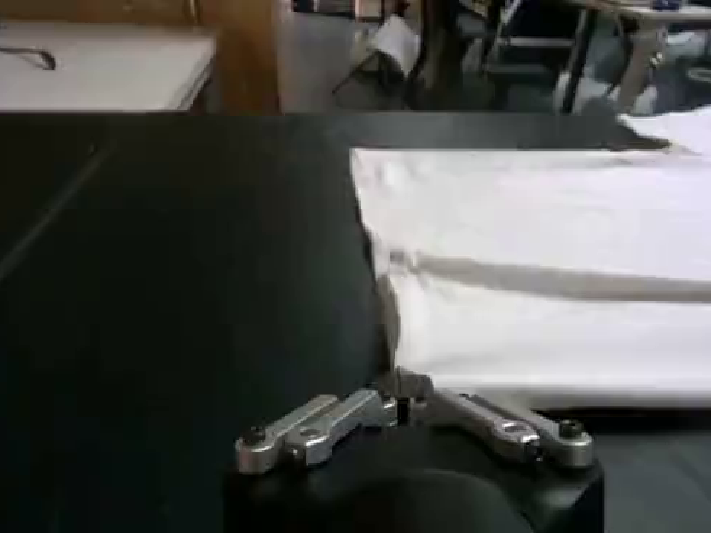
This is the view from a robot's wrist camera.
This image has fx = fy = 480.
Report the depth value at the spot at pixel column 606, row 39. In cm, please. 297.3 cm
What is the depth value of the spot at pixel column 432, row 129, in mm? 562 mm
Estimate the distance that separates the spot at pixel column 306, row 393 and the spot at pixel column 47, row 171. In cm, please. 37.9 cm
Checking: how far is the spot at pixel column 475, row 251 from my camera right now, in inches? 13.8 in
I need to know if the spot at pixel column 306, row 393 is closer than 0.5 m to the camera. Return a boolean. true
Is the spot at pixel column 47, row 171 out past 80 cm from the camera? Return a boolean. false
